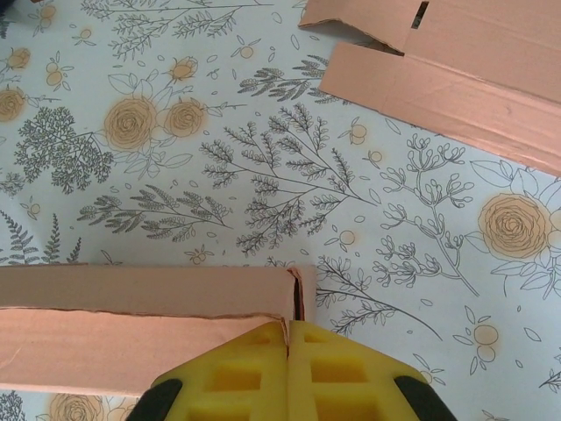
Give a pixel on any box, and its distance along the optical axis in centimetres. (132, 351), 10.5 centimeters
